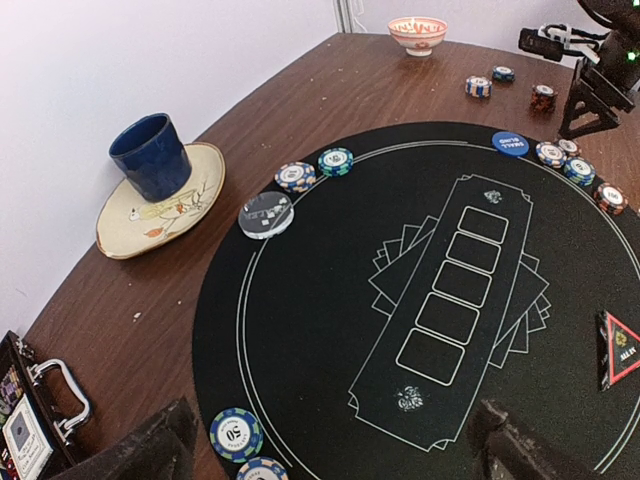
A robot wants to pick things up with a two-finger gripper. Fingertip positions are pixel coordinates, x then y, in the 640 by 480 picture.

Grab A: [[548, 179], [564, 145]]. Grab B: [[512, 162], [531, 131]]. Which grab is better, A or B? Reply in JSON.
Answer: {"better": "A", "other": "misses"}

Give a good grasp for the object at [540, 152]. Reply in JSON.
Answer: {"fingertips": [[534, 147], [596, 182]]}

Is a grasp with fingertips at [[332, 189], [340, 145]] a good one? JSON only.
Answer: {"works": true}

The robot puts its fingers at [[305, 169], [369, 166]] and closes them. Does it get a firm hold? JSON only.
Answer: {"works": false, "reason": "blocked"}

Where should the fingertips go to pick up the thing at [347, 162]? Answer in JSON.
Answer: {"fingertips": [[331, 188], [340, 145]]}

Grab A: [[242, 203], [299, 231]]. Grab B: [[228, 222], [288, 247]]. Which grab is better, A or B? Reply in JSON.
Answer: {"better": "A", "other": "slips"}

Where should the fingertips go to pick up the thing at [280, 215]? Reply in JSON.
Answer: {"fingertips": [[239, 206], [301, 228]]}

